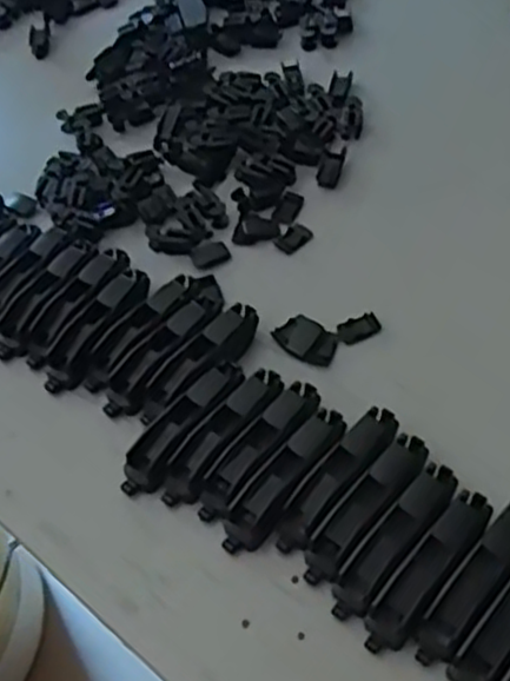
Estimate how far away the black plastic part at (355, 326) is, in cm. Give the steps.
Edges: (336, 338), (378, 320)
Physical size ≈ 2.3 cm
Size in the image = √((378 − 336)² + (338 − 320)²) = 46 px
Focal length ≈ 840 px
Distance from the camera = focal length × physical size / size in the image = 840 × 2.3 / 46 = 42.0 cm
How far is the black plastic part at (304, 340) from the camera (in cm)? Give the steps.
Edges: (272, 331), (330, 363)
Physical size ≈ 3.2 cm
Size in the image = √((330 − 272)² + (363 − 331)²) = 66 px
Distance from the camera = focal length × physical size / size in the image = 840 × 3.2 / 66 = 40.7 cm
